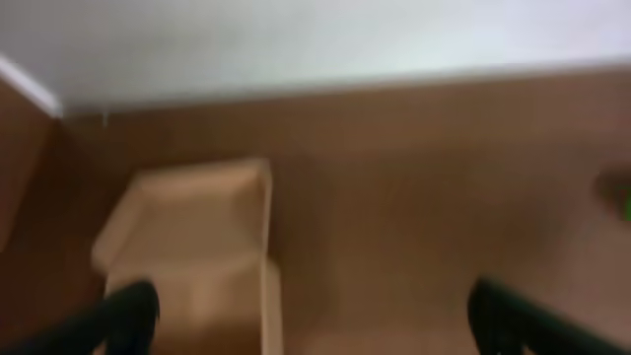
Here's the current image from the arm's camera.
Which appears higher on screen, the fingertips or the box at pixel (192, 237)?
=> The box at pixel (192, 237)
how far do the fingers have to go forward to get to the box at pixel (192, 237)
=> 28.7 cm
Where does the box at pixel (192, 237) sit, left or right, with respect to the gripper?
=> Left
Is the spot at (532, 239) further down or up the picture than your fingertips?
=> Up
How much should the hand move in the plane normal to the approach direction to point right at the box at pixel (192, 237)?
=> 17.1 cm to the left, 19.3 cm down
